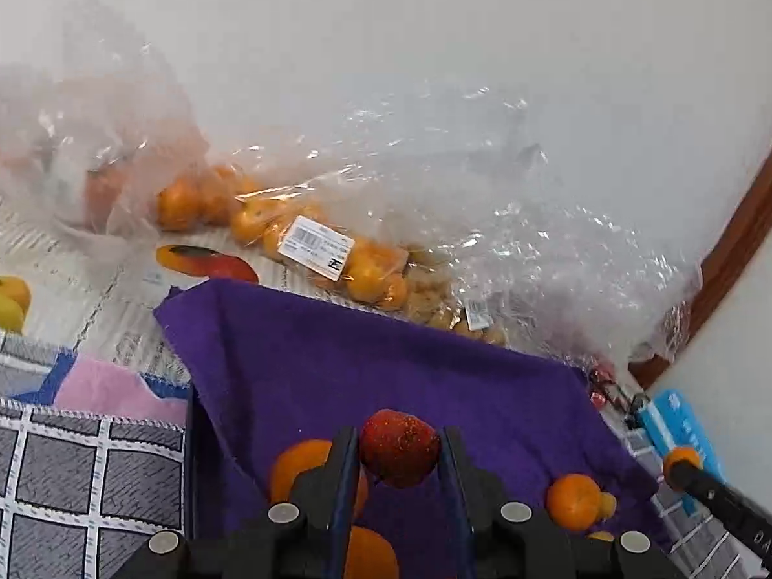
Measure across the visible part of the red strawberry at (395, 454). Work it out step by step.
Actual span ≈ 2.2 cm
Edges: (385, 483), (410, 414)
Span in pixels = √((410 - 385)² + (483 - 414)²) = 73 px
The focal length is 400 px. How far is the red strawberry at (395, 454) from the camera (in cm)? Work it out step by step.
Depth = focal length × actual span / span in pixels = 400 × 2.2 / 73 = 12.1 cm
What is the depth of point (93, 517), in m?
0.111
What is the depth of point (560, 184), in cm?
43.2
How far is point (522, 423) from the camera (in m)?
0.309
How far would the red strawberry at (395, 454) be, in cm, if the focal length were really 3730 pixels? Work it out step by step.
Depth = focal length × actual span / span in pixels = 3730 × 2.2 / 73 = 112.4 cm
